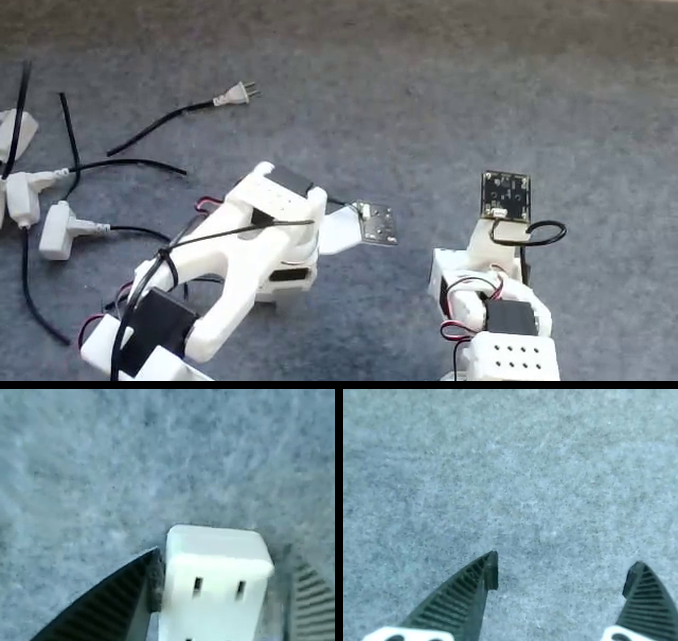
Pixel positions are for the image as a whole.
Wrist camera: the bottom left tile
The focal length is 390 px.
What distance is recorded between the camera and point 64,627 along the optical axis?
0.094 meters

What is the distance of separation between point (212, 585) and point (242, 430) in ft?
0.139

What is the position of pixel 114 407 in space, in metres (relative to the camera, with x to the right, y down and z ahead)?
(-0.013, -0.027, 0.099)

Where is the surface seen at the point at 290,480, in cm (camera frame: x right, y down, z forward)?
(3.5, -1.0, 11.1)

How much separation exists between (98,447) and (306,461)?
0.186 feet

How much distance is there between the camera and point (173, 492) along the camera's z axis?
112 mm

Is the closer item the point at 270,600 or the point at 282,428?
the point at 282,428

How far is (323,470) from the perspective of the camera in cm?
11.0

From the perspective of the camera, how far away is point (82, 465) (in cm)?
10.7

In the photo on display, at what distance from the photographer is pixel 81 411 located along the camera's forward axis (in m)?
0.099

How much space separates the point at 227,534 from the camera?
115mm

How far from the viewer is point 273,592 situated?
136 mm

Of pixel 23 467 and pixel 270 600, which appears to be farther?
pixel 270 600

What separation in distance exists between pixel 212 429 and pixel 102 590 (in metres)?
0.052

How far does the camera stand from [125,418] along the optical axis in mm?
100

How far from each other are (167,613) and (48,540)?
0.135 ft
